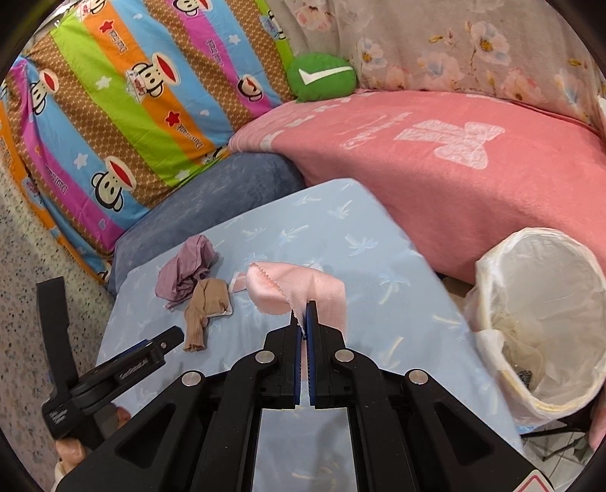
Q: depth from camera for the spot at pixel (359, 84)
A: 96.1 cm
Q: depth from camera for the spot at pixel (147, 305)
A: 39.9 cm
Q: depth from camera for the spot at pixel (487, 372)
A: 14.9 cm
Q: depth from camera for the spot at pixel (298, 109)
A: 91.4 cm
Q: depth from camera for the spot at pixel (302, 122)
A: 74.4 cm
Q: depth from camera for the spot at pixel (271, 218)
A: 44.6 cm
